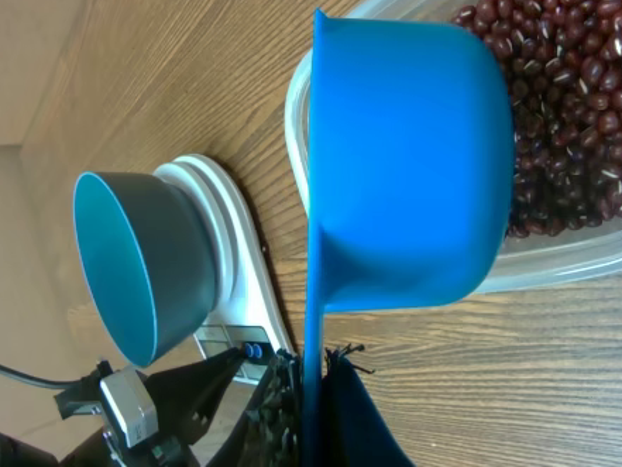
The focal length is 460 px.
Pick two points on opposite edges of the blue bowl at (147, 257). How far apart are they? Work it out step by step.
Physical size ≈ 13.7 cm
Opposite edges: (118, 173), (175, 344)
Apparent size = sqrt((175 - 118)^2 + (344 - 173)^2) = 180 px
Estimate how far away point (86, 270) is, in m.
0.435
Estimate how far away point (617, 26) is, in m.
0.138
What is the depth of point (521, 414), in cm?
24.5
